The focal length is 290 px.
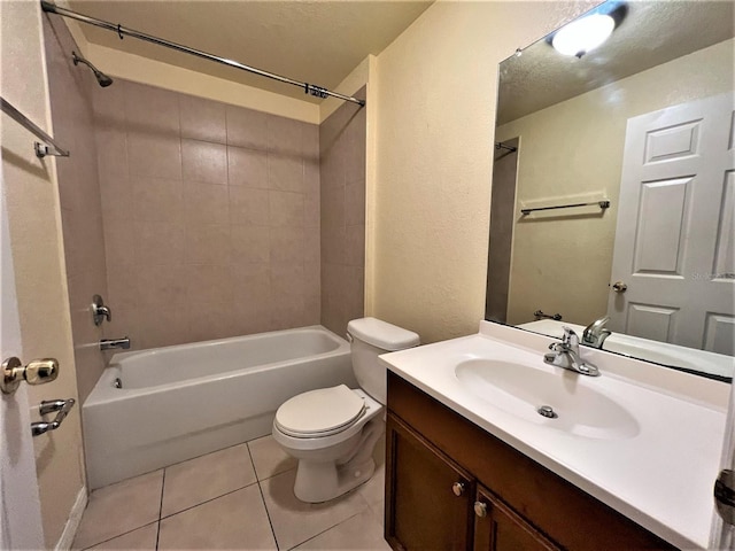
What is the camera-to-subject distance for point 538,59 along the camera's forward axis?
1.05 meters

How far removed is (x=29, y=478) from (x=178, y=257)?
177 cm

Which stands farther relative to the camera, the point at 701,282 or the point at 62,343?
the point at 62,343

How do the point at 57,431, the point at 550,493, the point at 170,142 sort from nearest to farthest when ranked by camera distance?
1. the point at 550,493
2. the point at 57,431
3. the point at 170,142

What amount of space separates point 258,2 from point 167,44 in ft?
1.56

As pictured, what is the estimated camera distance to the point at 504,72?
1.13 m

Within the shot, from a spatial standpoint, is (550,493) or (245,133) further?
(245,133)

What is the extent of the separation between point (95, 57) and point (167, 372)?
2.01 m

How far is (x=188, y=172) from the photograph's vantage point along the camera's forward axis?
6.77 ft

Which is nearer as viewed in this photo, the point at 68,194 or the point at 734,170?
the point at 734,170

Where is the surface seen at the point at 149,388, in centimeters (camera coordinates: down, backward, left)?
(58, -152, 113)

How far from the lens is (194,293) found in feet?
7.07

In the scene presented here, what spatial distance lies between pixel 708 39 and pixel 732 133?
25 centimetres

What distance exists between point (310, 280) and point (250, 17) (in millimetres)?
1753

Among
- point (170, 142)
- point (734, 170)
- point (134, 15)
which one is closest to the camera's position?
point (734, 170)

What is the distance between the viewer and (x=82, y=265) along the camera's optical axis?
1428mm

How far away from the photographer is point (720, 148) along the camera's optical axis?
2.28ft

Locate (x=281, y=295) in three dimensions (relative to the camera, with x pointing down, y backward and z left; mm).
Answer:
(170, -2490, 725)

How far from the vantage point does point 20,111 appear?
91cm

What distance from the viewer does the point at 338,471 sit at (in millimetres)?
1447

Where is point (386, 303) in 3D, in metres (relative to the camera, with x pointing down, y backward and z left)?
(0.18, -1.84, -0.12)

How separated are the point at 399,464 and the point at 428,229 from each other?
40.2 inches

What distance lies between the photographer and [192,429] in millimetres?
1579
